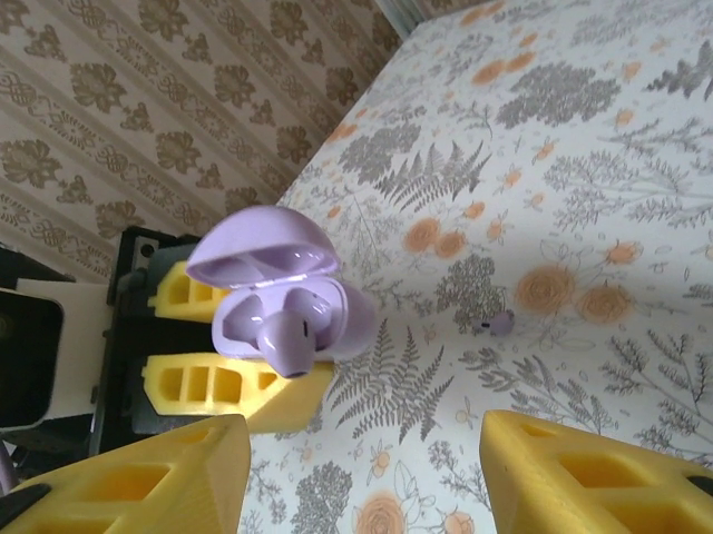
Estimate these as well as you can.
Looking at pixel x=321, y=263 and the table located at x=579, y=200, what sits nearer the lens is pixel x=321, y=263.
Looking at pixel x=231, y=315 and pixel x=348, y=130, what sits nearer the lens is pixel x=231, y=315.
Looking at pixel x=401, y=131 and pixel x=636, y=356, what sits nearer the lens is pixel x=636, y=356.
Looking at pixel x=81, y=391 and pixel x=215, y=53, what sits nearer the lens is pixel x=81, y=391.
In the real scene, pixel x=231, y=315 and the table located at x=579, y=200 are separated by 292 millimetres, point to point.
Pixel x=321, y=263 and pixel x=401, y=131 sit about 498 millimetres from each other.
